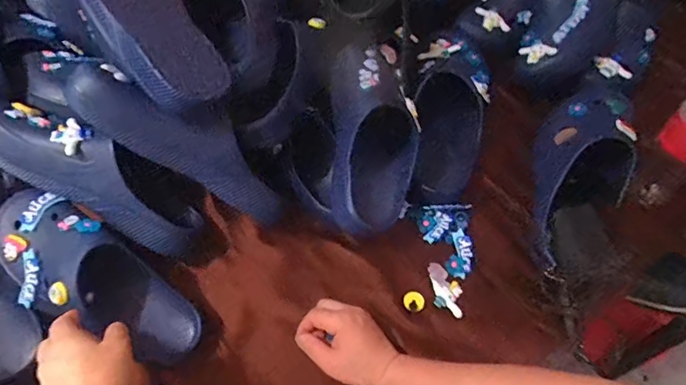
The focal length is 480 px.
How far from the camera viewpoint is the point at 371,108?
1.937 feet

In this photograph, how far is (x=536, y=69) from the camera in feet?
2.454

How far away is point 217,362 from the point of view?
22.49 inches

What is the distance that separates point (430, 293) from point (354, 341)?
0.139m

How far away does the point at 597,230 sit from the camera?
83.0 cm

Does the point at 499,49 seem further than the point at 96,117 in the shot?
Yes

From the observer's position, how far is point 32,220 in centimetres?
54.8

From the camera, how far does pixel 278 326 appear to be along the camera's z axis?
587 mm

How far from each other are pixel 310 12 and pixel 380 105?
7.65 inches

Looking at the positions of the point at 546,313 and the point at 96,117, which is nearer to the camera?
the point at 96,117

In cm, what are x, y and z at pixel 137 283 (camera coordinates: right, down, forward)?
(-24.4, 10.9, 57.5)

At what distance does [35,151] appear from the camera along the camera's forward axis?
0.560m

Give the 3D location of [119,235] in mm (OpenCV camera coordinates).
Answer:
(-272, 52, 589)

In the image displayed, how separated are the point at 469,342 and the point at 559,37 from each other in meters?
0.482

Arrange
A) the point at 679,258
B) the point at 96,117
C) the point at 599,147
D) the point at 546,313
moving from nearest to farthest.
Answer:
the point at 96,117 → the point at 546,313 → the point at 599,147 → the point at 679,258

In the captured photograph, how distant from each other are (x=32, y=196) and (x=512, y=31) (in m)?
0.729

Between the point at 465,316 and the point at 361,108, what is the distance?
0.285 m

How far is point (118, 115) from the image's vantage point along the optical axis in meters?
0.525

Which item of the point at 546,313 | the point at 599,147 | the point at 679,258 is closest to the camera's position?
the point at 546,313

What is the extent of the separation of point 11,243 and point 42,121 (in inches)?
5.79

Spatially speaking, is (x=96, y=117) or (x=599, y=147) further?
(x=599, y=147)

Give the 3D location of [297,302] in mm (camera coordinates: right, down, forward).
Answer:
(-57, 140, 614)

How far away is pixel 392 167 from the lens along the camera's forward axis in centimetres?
64.2
